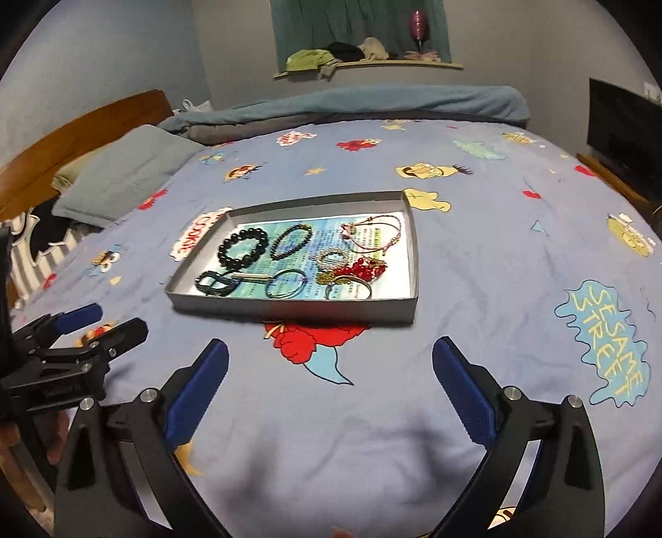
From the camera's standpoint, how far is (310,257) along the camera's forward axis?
316 mm

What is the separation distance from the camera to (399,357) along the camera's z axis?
0.195m

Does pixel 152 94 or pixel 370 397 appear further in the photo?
pixel 152 94

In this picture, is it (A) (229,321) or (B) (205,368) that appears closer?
(B) (205,368)

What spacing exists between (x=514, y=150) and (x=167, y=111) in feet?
6.434

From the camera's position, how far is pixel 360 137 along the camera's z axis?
722 mm

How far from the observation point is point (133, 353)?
0.242 meters

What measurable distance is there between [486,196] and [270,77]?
2221mm

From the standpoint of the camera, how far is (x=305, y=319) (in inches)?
9.55

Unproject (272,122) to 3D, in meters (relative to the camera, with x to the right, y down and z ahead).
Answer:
(-0.247, -0.664, 0.976)

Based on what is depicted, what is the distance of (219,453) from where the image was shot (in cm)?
15.1

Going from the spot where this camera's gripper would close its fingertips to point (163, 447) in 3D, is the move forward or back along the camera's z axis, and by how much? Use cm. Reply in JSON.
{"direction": "back", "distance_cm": 8.6}

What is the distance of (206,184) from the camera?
64.3 centimetres

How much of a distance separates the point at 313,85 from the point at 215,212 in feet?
6.388

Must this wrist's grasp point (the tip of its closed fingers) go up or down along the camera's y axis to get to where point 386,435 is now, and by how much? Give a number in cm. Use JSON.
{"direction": "down", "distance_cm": 7.6}

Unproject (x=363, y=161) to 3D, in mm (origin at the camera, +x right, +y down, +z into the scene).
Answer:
(82, -258, 553)

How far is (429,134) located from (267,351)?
2.544ft

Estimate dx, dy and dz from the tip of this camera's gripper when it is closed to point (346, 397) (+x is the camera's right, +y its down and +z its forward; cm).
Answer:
(1.3, 5.9, 4.7)

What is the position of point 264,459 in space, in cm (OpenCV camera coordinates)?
(-4.7, 13.8, 14.5)

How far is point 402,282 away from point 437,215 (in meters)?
0.144

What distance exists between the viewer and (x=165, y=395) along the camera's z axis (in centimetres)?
6.6

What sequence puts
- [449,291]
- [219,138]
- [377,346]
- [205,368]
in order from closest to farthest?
[205,368], [377,346], [449,291], [219,138]

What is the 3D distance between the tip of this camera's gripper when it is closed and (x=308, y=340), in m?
0.100

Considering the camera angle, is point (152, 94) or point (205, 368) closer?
point (205, 368)

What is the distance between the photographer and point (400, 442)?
139 mm

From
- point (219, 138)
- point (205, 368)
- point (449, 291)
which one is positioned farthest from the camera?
point (219, 138)
